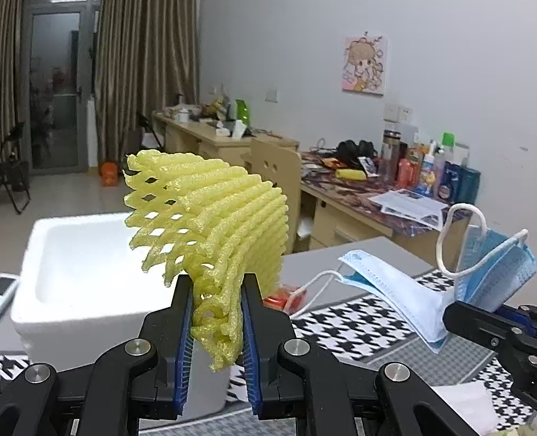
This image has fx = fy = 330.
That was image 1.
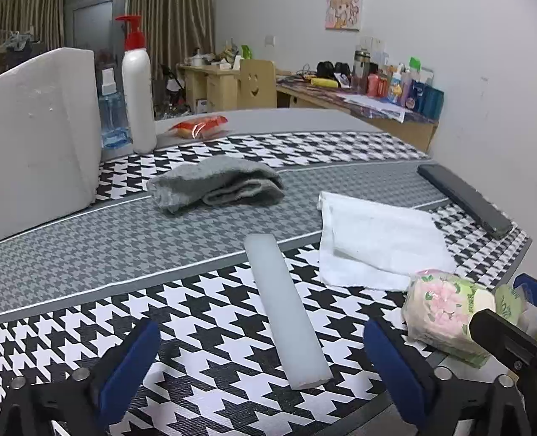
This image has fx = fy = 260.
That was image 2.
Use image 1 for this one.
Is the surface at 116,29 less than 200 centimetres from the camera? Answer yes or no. no
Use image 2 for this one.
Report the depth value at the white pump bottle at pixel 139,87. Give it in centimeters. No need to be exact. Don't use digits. twenty-seven centimetres
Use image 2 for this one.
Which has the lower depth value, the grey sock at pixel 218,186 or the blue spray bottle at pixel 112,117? the grey sock
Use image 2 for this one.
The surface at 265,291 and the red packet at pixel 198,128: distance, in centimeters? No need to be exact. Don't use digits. twenty-nine centimetres
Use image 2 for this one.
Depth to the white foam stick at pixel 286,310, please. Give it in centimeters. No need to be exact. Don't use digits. fourteen centimetres
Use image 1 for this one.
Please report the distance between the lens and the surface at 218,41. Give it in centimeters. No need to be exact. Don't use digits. three hundred four centimetres
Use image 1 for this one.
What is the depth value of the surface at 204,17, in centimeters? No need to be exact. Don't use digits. three hundred twenty-four centimetres
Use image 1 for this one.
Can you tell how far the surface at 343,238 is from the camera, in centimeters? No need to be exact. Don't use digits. one hundred seven centimetres
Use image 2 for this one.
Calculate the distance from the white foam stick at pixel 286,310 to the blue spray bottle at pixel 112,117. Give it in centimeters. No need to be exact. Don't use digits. thirty-eight centimetres
